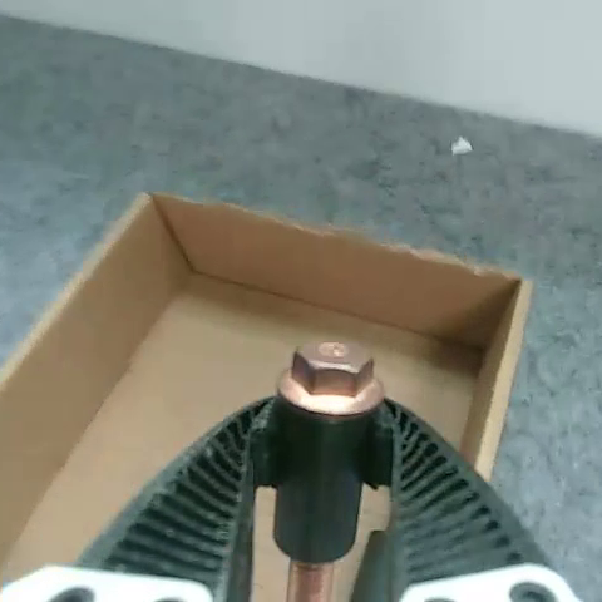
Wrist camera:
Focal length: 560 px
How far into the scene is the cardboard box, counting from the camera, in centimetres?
24.5 cm.
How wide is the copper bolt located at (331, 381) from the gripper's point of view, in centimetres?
2.0 cm.
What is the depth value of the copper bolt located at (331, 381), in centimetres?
10.8 cm.
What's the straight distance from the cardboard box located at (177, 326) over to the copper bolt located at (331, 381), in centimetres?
15.5 cm.
